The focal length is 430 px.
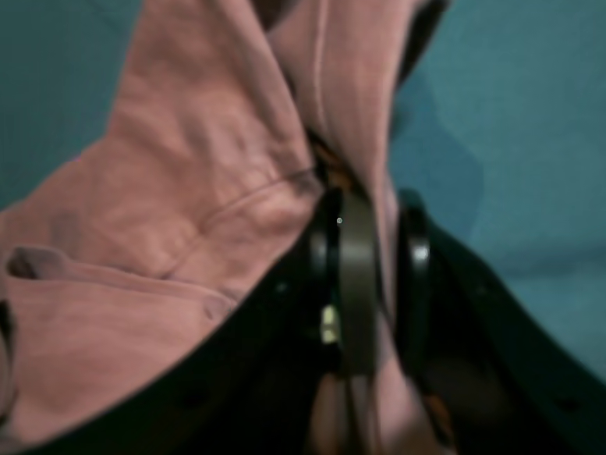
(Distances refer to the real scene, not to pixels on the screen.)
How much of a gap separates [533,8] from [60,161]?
8.49 inches

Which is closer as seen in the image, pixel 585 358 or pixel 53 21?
pixel 585 358

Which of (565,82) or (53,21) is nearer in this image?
(565,82)

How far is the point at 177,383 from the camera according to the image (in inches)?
2.45

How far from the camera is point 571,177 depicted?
10.8cm

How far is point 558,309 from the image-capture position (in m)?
0.110

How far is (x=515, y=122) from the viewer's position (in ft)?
0.380

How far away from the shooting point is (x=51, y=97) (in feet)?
0.766

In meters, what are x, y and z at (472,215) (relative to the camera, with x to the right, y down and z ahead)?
(0.051, -0.004, 0.122)

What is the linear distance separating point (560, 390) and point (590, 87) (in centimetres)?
9.2

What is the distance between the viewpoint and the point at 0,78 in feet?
0.840

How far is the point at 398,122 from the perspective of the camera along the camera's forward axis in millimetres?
133

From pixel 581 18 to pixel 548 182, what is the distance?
4.5 centimetres

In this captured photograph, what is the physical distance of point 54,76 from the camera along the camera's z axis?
0.757 feet

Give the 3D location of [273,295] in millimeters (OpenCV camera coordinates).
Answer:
(-5, 12, 80)

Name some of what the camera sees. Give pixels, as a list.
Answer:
- T-shirt [195,156]

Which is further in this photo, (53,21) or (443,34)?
(53,21)

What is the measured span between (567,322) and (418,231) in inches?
2.34
